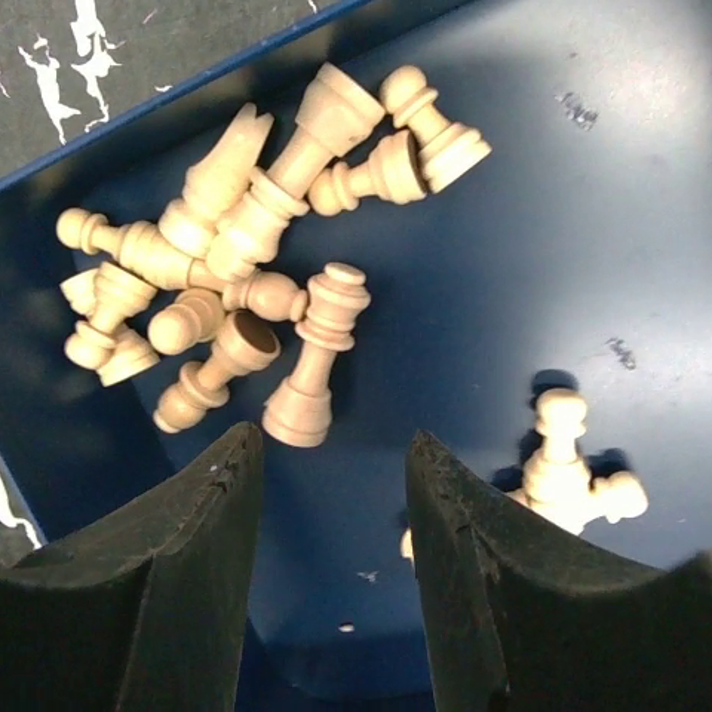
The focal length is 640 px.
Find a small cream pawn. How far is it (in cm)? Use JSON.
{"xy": [456, 147], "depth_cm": 14.0}
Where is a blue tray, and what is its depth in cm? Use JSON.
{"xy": [634, 266], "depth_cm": 15.3}
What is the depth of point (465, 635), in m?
0.078
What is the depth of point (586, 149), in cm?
14.7
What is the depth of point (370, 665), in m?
0.208
